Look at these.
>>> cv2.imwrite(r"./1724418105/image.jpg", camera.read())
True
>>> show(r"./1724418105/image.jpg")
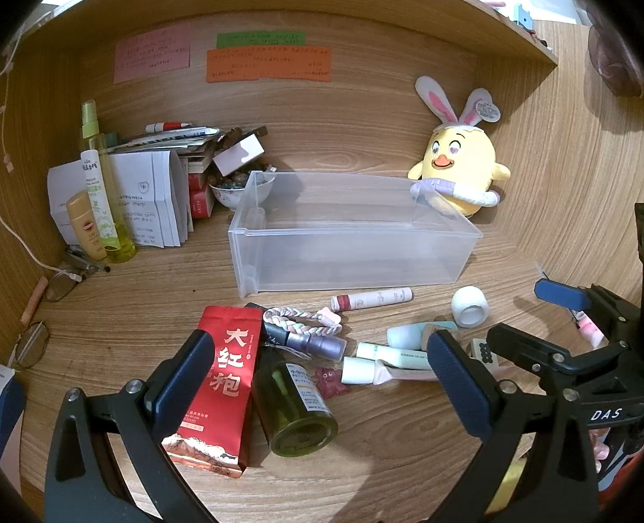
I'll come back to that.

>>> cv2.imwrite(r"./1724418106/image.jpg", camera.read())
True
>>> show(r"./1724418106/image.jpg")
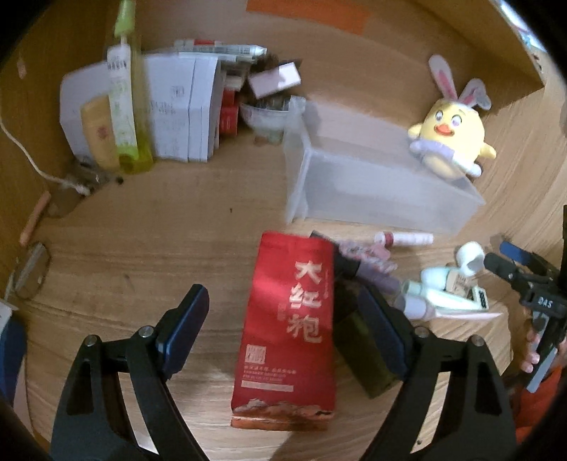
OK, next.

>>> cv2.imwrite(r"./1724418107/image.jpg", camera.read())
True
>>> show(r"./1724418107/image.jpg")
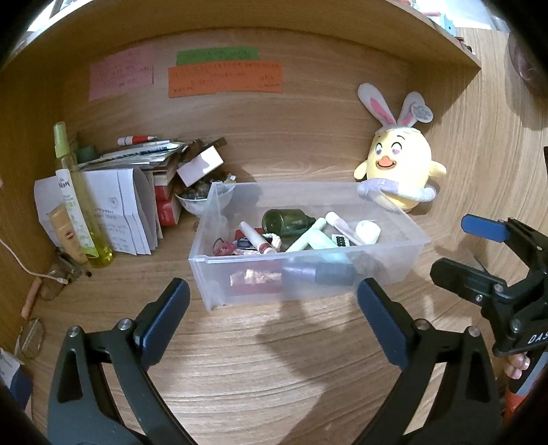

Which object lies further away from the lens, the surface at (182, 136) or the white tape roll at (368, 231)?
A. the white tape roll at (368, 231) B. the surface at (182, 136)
B.

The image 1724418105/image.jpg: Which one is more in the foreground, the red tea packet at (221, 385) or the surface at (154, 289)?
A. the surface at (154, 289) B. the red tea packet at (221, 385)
B.

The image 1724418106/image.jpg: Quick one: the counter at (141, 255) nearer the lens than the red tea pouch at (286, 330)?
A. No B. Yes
A.

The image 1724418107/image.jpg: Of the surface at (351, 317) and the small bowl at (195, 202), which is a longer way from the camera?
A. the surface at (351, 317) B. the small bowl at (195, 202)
B.

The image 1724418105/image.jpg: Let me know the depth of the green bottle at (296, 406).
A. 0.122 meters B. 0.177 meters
A.

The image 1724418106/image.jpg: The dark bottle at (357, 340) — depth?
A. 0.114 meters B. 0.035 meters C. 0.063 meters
A.

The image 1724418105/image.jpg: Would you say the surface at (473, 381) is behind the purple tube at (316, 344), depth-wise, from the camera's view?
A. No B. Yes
A.

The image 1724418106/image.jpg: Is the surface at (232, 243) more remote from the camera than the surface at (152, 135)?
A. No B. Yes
A.

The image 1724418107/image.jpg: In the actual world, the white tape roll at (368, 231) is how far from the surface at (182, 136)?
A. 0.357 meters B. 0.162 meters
A.

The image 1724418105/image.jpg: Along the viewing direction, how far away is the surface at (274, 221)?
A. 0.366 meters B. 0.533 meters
A.

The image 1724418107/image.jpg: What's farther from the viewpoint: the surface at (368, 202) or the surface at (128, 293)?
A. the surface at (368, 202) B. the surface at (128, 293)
A.

